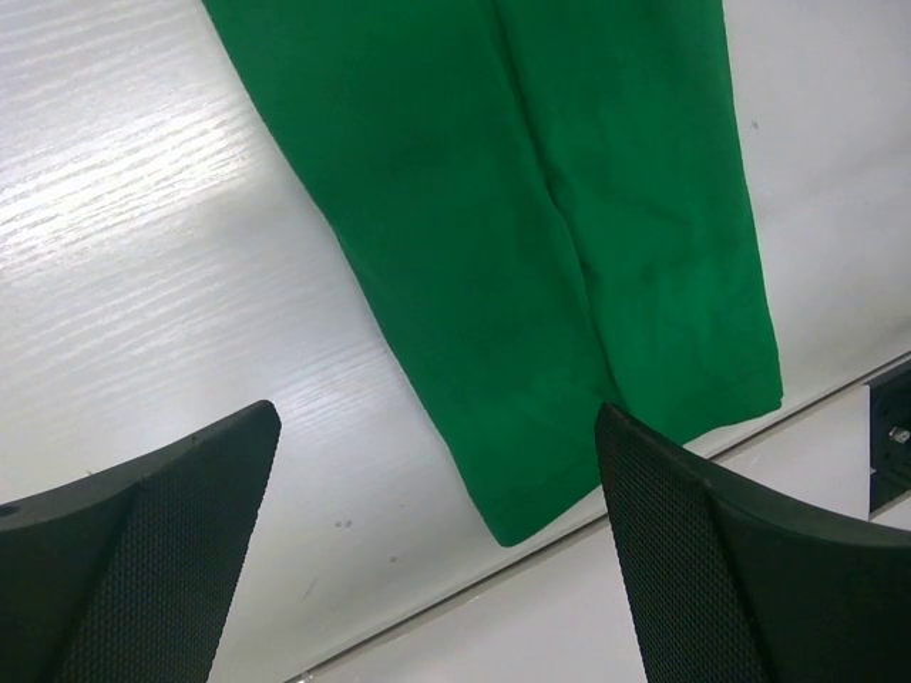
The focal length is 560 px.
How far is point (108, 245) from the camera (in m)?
0.226
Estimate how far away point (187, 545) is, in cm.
9.8
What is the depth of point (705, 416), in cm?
33.9
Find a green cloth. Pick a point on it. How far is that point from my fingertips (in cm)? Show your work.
Where the fingertips would meet: pixel (432, 409), depth ≈ 14.9 cm
Green cloth: pixel (520, 167), depth ≈ 26.2 cm
Forward = object depth − fingertip depth = 26.2 − 14.9 = 11.3 cm
Right of the fingertips ≈ 3.6 cm
Down from the fingertips ≈ -10.1 cm
Straight-line distance = √(forward² + right² + down²) = √(11.3² + 3.6² + (-10.1)²) = 15.6 cm
